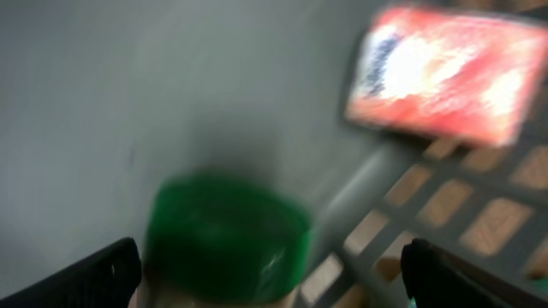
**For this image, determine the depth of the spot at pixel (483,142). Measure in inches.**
5.1 in

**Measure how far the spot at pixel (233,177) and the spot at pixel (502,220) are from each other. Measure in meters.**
0.125 m

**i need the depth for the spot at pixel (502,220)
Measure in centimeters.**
11.8 cm

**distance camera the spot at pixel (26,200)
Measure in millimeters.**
123 mm

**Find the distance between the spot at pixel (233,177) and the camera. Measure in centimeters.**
15.0 cm

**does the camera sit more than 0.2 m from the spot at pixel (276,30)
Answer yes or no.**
No

